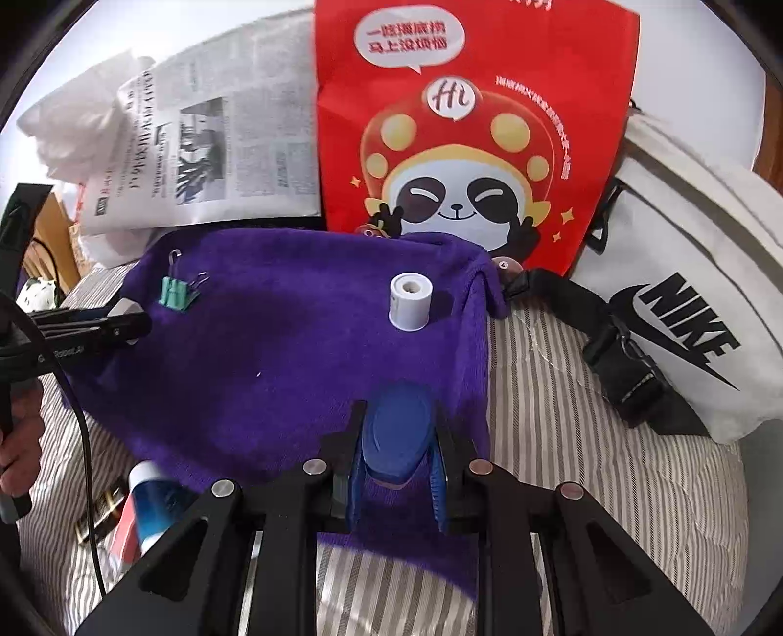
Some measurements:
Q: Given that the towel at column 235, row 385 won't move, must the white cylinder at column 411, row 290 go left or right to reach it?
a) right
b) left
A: b)
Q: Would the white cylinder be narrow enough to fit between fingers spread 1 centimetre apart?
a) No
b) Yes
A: a)
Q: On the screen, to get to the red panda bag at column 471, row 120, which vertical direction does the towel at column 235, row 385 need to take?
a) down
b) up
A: b)
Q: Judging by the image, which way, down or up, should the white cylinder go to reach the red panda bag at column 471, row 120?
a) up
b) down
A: a)
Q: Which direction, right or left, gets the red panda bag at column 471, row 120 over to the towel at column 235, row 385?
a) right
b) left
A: b)
